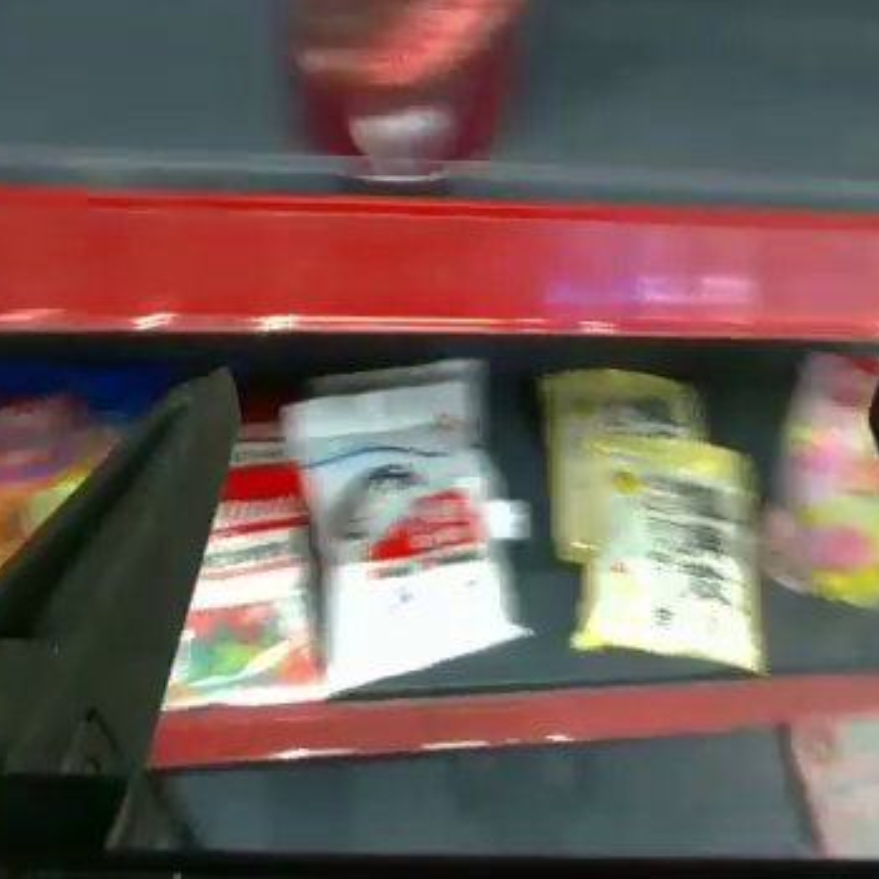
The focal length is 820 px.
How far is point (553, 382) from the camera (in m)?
0.745
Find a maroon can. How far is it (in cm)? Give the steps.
Position in the image: (403, 36)
Edges: (297, 77), (508, 77)
Span in pixels = 508 - 297 = 211 px
True span ≈ 5.8 cm
Depth = focal length × true span / span in pixels = 820 × 5.8 / 211 = 22.5 cm
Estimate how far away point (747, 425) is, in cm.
74.9
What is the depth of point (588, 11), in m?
0.325
